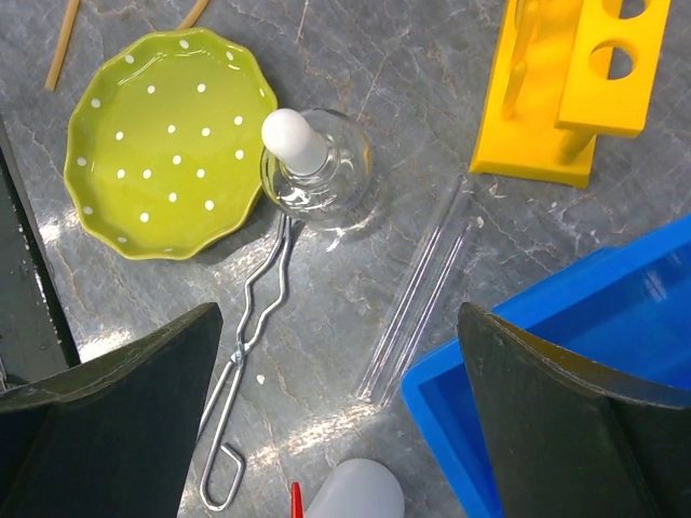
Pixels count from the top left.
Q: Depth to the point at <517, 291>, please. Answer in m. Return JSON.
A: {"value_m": 0.293}
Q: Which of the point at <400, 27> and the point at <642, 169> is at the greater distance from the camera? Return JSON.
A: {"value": "point at <400, 27>"}
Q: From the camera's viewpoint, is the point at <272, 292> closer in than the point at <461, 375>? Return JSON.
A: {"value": false}
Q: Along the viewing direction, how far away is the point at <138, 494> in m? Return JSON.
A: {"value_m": 0.091}
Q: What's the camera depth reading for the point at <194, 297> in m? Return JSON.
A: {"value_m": 0.346}
